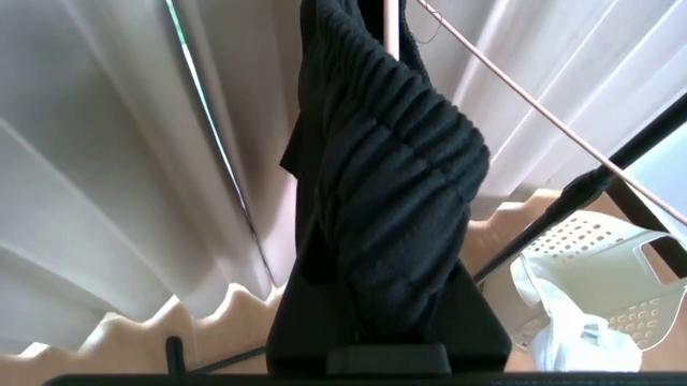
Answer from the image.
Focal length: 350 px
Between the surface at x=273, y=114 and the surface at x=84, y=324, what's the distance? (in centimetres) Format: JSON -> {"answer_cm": 91.0}
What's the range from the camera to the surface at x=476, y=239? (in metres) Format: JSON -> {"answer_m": 1.378}
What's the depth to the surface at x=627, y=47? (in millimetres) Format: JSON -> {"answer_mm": 757}
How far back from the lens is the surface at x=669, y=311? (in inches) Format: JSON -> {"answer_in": 35.7}
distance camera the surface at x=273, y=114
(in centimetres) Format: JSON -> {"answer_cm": 61.5}
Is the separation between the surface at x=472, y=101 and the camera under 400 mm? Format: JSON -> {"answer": false}
